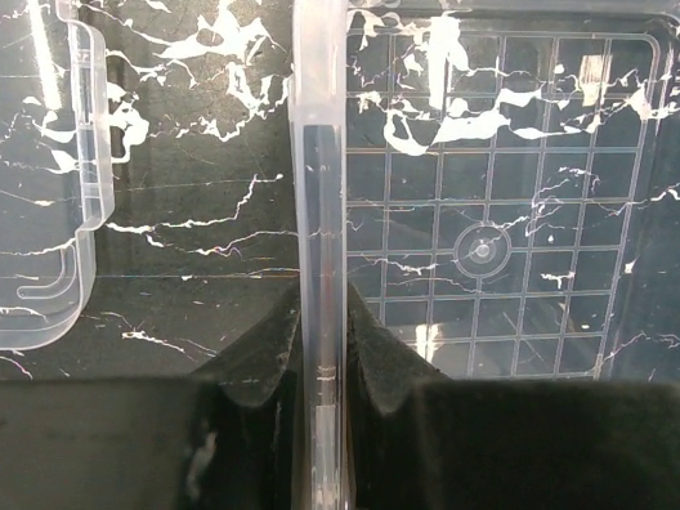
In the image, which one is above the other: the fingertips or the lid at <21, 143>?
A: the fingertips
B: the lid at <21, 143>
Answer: B
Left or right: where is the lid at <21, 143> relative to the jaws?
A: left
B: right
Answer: A
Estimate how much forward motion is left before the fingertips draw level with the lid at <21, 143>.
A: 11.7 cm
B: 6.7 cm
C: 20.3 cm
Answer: B
